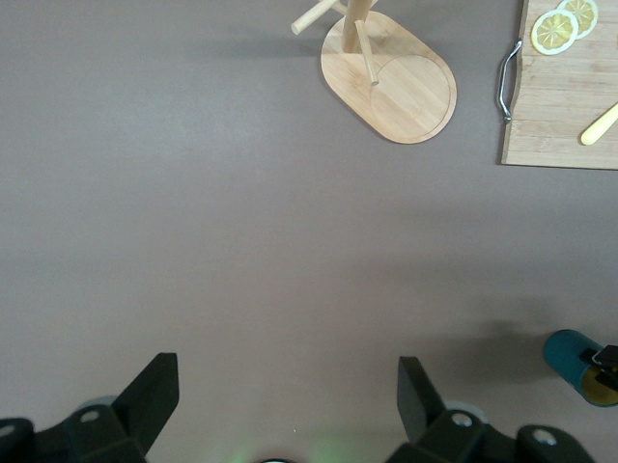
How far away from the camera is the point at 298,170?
0.580 meters

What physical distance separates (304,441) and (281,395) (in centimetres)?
10.1

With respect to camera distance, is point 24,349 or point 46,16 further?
point 24,349

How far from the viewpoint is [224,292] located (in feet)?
2.038

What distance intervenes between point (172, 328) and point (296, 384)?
0.773ft

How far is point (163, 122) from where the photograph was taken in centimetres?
56.9

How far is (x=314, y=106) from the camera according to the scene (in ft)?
1.839

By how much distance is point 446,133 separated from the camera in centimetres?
56.6

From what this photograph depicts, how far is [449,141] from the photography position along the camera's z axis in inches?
22.35

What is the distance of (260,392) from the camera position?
0.657 metres

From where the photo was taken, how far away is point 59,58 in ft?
1.812

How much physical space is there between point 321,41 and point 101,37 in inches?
12.70

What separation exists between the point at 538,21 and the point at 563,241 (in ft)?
1.085

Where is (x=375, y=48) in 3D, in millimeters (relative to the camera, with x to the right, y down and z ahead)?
(91, -270, 537)

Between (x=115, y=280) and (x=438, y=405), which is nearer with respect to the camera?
(x=438, y=405)

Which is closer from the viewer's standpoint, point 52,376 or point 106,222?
point 106,222

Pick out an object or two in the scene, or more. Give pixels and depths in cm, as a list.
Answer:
- teal cup (572, 353): 57.2 cm

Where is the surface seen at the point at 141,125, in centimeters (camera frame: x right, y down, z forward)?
(-26.1, -16.8, 57.0)
